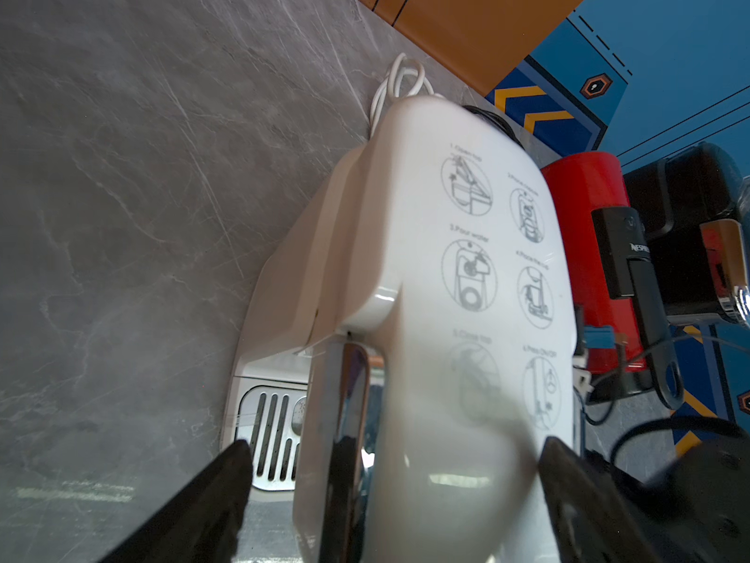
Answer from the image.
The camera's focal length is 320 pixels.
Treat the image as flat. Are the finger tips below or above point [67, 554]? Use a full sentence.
The finger tips appear above point [67, 554] in the image.
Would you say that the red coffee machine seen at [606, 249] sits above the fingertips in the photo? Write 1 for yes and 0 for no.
1.
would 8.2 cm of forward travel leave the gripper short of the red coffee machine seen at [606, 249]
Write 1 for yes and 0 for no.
1
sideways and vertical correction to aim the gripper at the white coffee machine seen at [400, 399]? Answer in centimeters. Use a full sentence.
Move 0.0 cm right and 2.0 cm up to align with the white coffee machine seen at [400, 399].
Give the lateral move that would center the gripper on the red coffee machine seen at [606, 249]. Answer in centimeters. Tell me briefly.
17.4 cm right or so.
